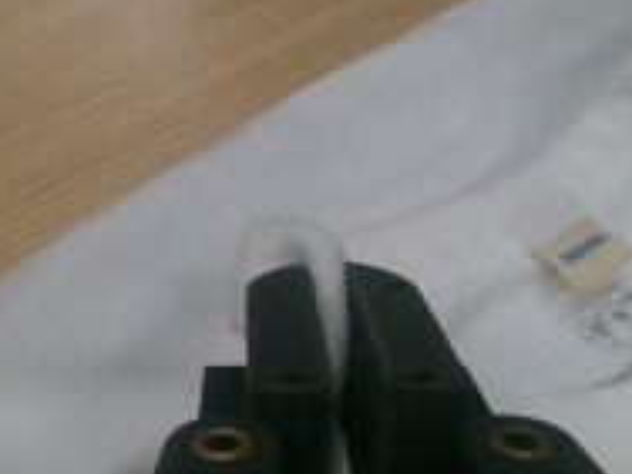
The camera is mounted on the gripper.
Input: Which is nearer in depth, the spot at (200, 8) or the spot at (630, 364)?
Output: spot at (630, 364)
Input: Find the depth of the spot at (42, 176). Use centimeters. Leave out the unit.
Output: 16.9
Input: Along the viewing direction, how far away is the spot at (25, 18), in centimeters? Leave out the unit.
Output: 20.4
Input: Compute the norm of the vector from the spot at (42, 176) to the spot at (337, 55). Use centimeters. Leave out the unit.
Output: 8.3
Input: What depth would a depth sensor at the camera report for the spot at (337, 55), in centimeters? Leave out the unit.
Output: 19.8
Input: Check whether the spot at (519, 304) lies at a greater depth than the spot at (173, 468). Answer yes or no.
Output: Yes.
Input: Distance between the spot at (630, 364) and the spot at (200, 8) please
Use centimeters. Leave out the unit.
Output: 14.7
